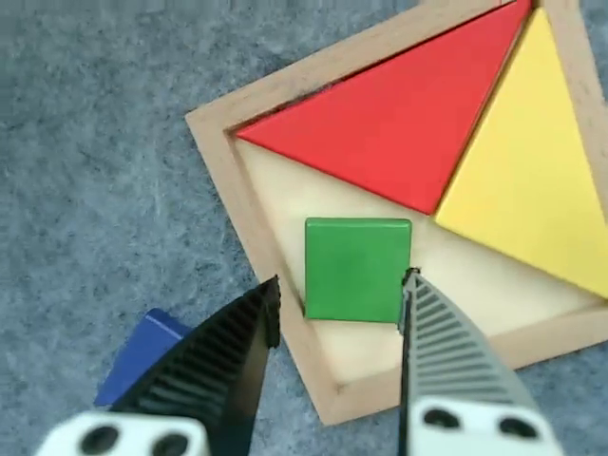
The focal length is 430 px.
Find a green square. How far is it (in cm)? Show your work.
Position in the image: (357, 256)
Edge pixels: (355, 320), (358, 218)
Size in the image = sqrt((358 - 355)**2 + (320 - 218)**2) = 102 px
Actual size ~ 3.6 cm
Distance = focal length * actual size / size in the image = 430 * 3.6 / 102 = 15.2 cm
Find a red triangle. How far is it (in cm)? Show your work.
Position in the image: (389, 130)
Edge pixels: (382, 63), (442, 192)
Size in the image = sqrt((442 - 382)**2 + (192 - 63)**2) = 142 px
Actual size ~ 4.4 cm
Distance = focal length * actual size / size in the image = 430 * 4.4 / 142 = 13.3 cm
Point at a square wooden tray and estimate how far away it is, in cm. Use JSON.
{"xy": [347, 391], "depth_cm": 15.8}
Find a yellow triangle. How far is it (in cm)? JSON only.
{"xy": [520, 197], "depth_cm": 13.4}
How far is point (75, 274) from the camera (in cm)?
16.6
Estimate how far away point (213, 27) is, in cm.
14.2
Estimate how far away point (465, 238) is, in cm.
14.8
